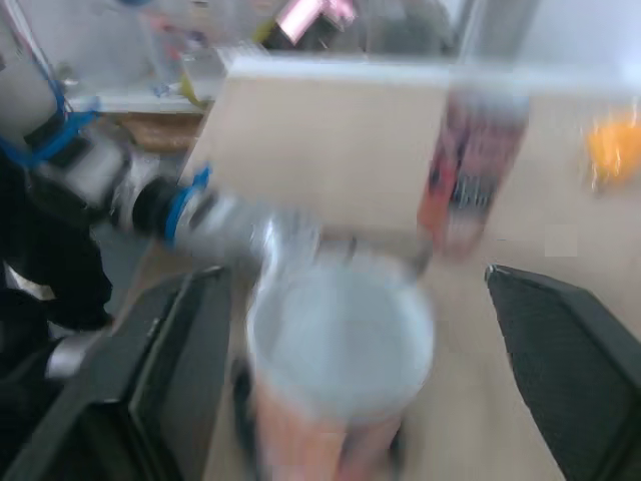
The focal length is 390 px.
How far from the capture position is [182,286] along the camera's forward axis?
3.00 inches

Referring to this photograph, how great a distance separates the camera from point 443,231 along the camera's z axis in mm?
378

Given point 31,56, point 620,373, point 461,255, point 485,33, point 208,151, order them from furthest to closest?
1. point 485,33
2. point 208,151
3. point 461,255
4. point 31,56
5. point 620,373

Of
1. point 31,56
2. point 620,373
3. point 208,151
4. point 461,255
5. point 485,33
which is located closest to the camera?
point 620,373

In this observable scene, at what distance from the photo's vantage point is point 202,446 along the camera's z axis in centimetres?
7.2

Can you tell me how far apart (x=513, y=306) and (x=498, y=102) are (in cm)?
27.7

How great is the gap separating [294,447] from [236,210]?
0.213 m

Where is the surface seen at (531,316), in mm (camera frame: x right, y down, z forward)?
(45, 16, 84)

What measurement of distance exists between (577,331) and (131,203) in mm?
331

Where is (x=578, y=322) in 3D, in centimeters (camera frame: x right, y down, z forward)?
(4.5, 1.4, 6.9)

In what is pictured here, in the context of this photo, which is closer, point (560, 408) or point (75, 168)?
point (560, 408)

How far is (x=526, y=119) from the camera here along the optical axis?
295 millimetres

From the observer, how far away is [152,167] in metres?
0.350

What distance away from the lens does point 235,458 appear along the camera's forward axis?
24.9 cm

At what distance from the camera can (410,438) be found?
261 mm

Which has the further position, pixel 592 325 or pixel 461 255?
pixel 461 255

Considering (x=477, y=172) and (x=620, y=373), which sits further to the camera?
(x=477, y=172)

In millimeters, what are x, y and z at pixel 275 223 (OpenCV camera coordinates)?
(-37, -15, 318)

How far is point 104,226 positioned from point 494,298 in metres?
0.341

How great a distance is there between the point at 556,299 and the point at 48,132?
0.348 metres

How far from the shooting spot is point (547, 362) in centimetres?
7.7

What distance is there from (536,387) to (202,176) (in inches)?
13.03

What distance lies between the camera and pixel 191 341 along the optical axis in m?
0.071
